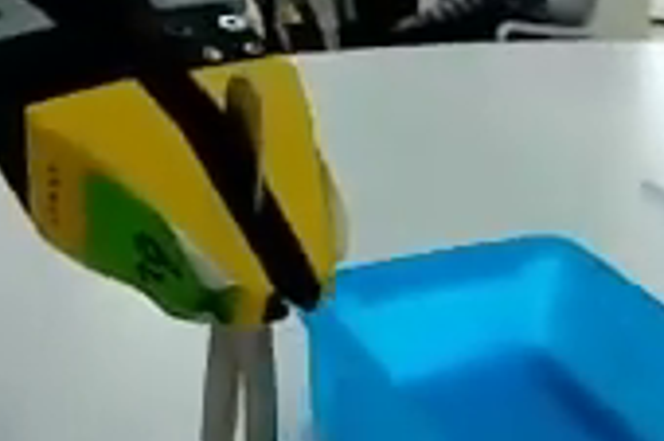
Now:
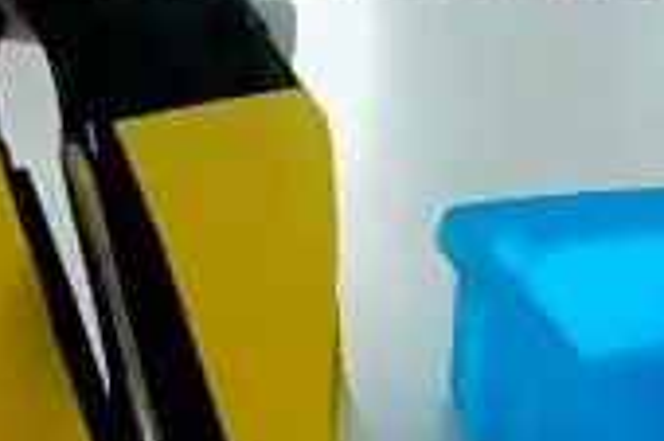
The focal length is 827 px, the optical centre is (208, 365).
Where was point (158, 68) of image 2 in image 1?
moved
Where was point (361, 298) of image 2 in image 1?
hidden
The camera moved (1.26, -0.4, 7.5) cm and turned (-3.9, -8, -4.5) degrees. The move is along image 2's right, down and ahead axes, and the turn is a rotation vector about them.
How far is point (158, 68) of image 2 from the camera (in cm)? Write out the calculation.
In image 1: it moved, so can't triangulate
Estimated depth ~ 8.1 cm
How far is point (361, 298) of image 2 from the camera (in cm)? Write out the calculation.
In image 1: hidden, so can't triangulate
Estimated depth ~ 26.3 cm
